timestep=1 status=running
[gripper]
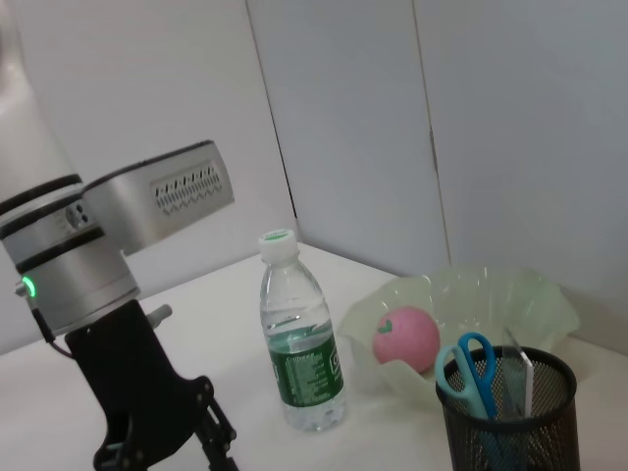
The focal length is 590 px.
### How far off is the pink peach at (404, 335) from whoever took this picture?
about 21.8in

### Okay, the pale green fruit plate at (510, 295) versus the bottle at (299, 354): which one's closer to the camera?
the bottle

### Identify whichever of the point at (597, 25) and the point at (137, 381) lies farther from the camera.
the point at (597, 25)

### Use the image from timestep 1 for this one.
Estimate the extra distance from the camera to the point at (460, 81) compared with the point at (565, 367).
about 8.8in

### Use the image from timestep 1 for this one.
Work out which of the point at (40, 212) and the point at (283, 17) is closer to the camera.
the point at (40, 212)

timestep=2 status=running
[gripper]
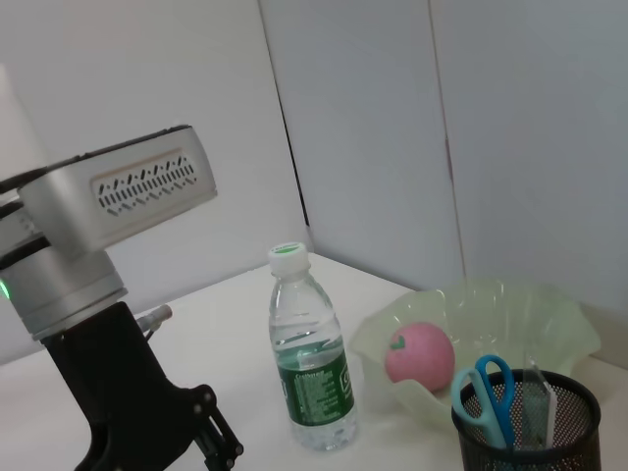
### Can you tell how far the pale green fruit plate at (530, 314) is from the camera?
about 23.1in

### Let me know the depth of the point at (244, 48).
about 36.0in

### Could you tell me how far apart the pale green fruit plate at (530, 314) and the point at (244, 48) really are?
about 23.1in

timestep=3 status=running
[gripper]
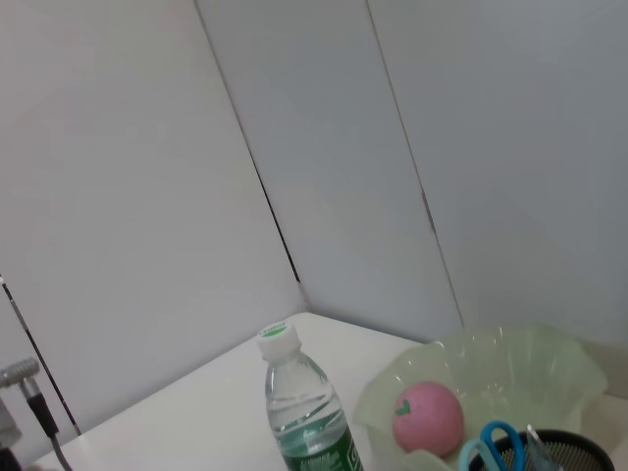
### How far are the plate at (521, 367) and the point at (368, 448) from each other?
about 6.7in

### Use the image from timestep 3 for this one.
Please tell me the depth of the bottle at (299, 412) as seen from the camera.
about 18.4in

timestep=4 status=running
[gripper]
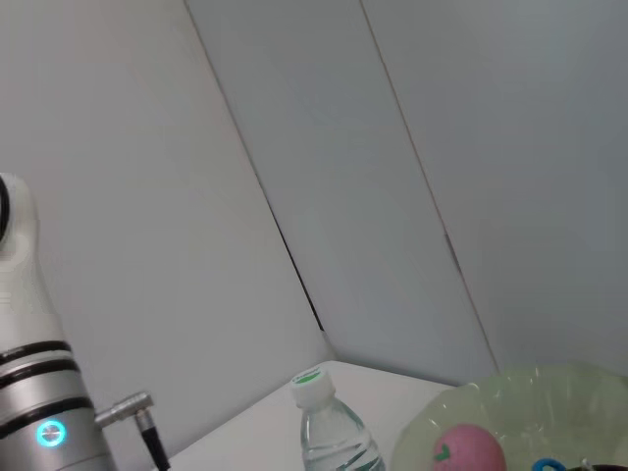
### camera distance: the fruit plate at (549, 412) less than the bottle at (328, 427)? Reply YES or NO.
NO

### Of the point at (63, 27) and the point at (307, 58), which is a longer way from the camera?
the point at (63, 27)

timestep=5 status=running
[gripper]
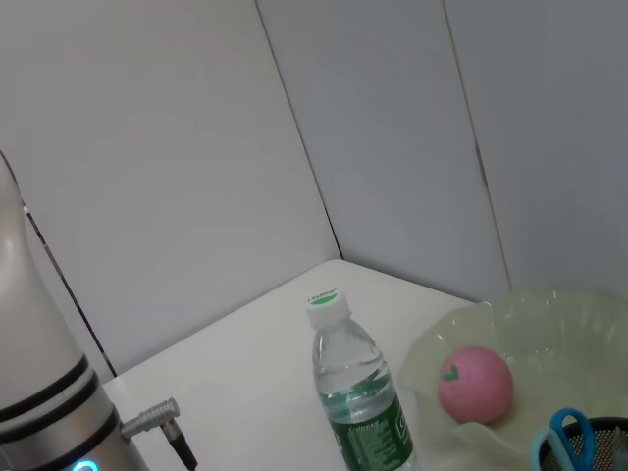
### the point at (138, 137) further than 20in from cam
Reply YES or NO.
YES

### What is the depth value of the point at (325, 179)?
about 36.5in

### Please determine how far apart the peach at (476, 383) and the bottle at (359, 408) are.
about 4.5in

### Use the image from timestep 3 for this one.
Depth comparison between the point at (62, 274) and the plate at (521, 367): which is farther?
the point at (62, 274)

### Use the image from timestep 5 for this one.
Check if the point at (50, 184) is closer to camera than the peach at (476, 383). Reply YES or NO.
NO

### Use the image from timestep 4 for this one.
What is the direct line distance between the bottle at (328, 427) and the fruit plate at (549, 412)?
about 9.5in

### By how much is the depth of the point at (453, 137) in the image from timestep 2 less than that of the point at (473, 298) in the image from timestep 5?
3.8in

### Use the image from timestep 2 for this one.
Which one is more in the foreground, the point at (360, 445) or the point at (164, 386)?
the point at (164, 386)

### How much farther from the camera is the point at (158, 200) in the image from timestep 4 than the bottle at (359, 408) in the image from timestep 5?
17.0in

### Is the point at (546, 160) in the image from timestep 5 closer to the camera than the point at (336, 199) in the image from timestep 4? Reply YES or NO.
YES

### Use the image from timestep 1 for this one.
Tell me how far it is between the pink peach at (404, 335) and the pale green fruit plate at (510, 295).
about 5.1in

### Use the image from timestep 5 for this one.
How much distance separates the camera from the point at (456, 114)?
about 23.9in

